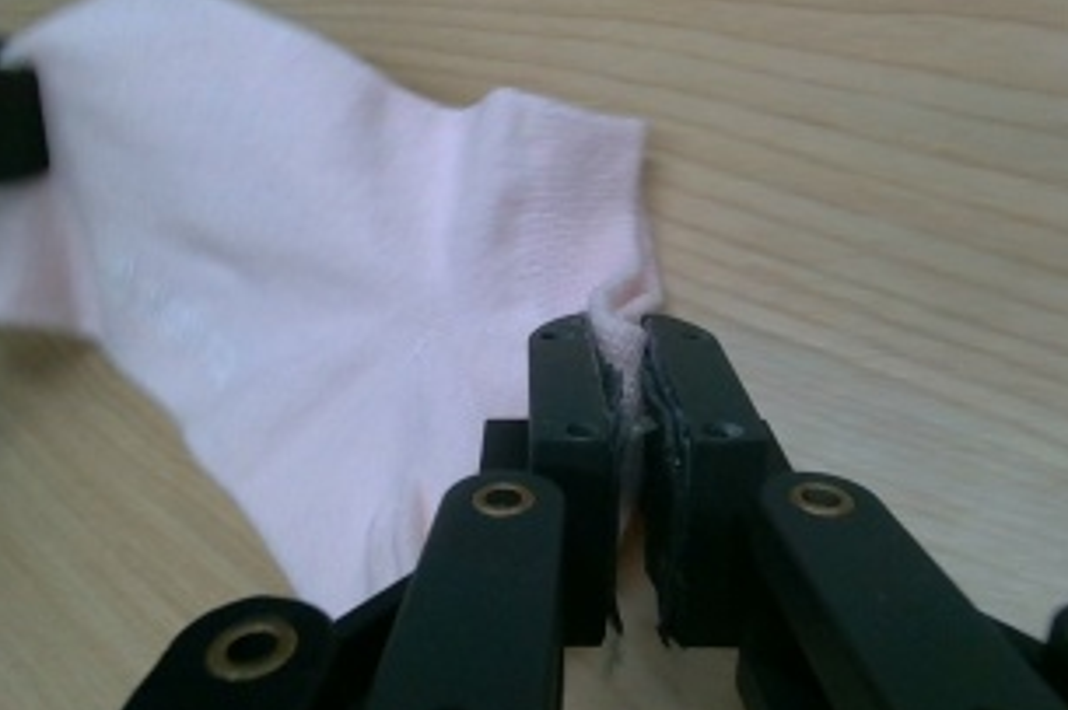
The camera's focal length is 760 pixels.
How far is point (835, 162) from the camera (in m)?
0.125
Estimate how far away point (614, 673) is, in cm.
10.1
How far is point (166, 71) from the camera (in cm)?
13.4
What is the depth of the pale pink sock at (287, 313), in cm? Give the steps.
Actual size ~ 7.5 cm
Endpoints: (232, 494), (365, 63)
Apparent size = sqrt((365 - 232)**2 + (494 - 63)**2) = 451 px
Depth = focal length * actual size / apparent size = 760 * 7.5 / 451 = 12.6 cm
